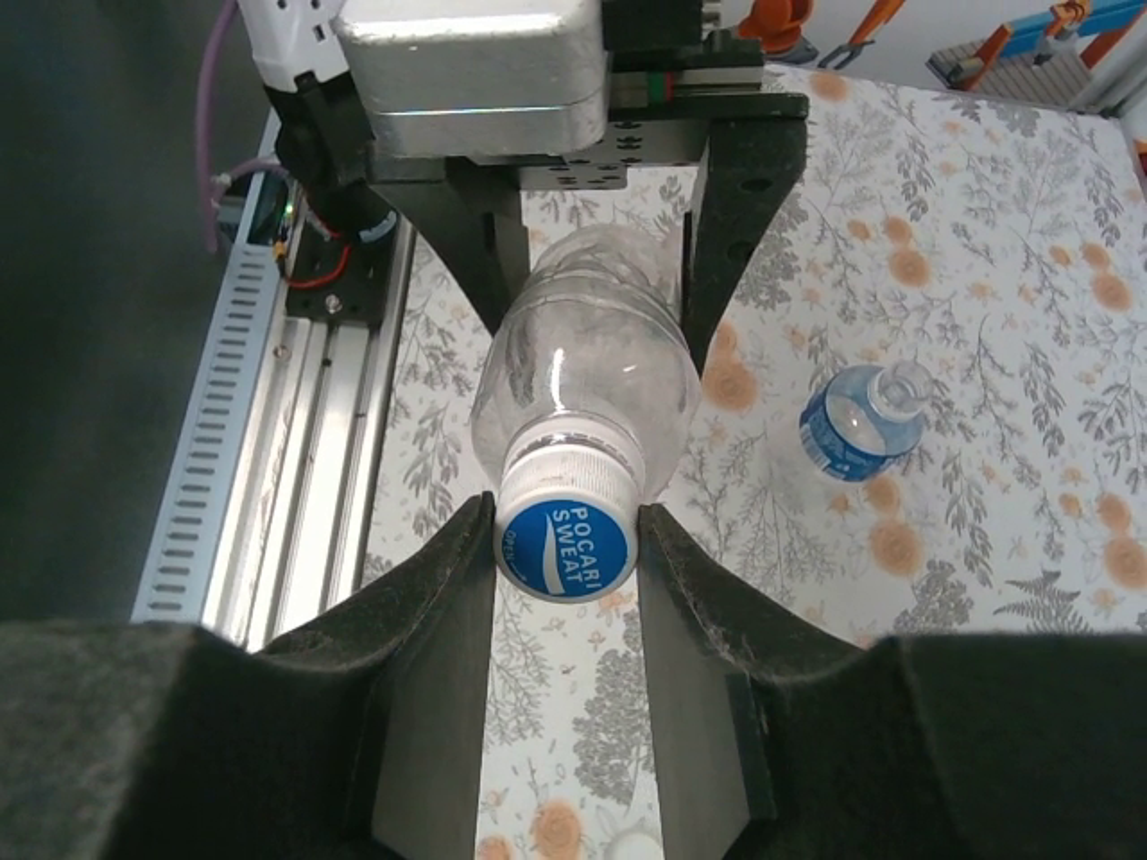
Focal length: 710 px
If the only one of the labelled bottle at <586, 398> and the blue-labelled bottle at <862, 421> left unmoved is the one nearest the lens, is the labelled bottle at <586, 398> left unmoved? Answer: yes
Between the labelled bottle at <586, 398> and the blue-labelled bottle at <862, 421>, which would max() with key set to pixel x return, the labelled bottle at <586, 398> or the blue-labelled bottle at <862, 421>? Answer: the blue-labelled bottle
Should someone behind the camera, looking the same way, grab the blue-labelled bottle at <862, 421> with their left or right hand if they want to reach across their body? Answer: left
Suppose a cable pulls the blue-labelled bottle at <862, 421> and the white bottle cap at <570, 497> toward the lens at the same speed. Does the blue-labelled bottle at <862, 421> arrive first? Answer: no
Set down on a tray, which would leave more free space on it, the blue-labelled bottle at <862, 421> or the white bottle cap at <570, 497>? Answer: the white bottle cap
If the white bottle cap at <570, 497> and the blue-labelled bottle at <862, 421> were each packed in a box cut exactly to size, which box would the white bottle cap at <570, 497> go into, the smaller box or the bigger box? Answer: the smaller box
